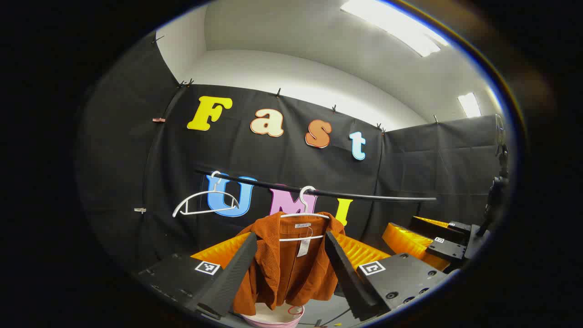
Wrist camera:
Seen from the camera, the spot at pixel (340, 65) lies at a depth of 151.0 cm.
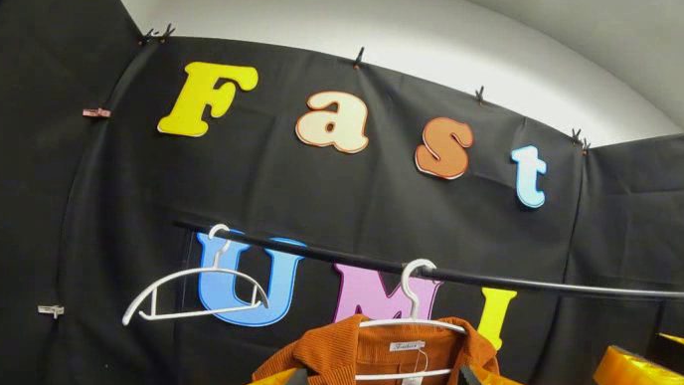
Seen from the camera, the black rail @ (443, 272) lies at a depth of 37.7 cm.
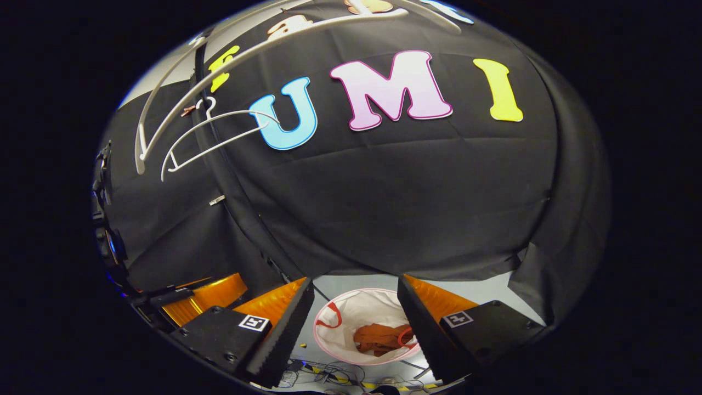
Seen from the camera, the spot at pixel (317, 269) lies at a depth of 98.1 cm.
